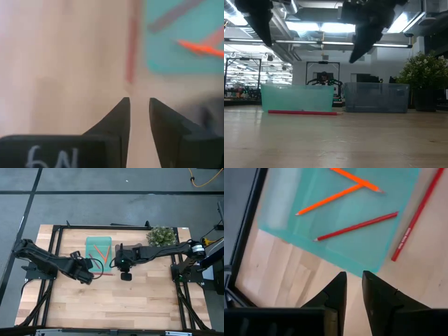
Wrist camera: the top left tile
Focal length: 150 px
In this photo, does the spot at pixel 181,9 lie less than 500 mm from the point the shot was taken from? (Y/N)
Y
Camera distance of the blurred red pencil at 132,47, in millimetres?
Its depth is about 242 mm.
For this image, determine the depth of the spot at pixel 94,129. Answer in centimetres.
It's roughly 6.5 cm from the lens.
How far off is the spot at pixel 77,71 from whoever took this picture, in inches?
Its depth is about 9.6 in.
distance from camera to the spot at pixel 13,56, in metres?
Approximately 0.256 m.
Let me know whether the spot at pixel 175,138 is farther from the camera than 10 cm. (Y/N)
N
